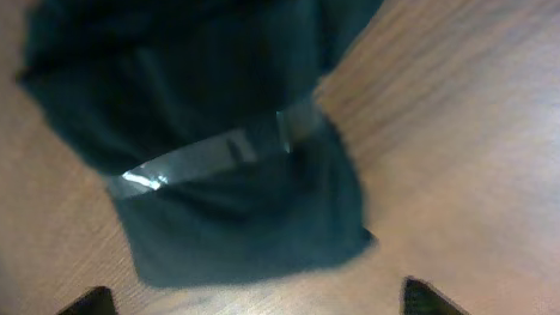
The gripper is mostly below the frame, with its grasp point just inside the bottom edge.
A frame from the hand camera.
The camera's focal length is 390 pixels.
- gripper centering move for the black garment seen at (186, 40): Left 2.2 cm / up 5.3 cm.
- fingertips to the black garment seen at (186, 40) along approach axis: 8.5 cm.
